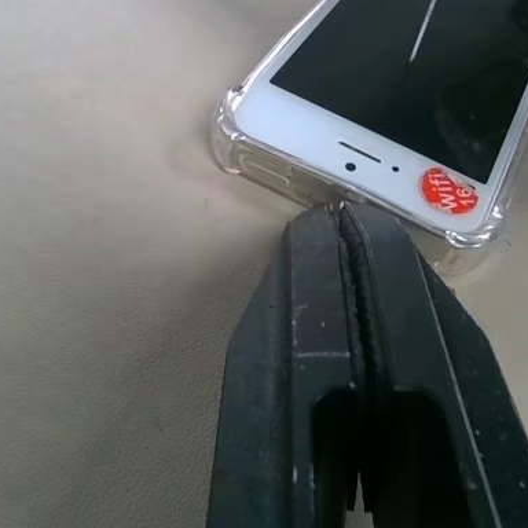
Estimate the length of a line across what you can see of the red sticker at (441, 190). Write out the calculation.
Physical size ≈ 1.1 cm
Opposite edges: (422, 178), (472, 210)
Apparent size = sqrt((472 - 422)^2 + (210 - 178)^2) = 59 px
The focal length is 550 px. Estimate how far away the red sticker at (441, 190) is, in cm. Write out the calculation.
Depth = focal length * physical size / apparent size = 550 * 1.1 / 59 = 10.3 cm
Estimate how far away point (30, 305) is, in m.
0.088
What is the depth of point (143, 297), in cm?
9.1
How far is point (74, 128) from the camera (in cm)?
11.0
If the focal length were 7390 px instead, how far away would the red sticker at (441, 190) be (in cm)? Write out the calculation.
Depth = focal length * physical size / apparent size = 7390 * 1.1 / 59 = 137.8 cm
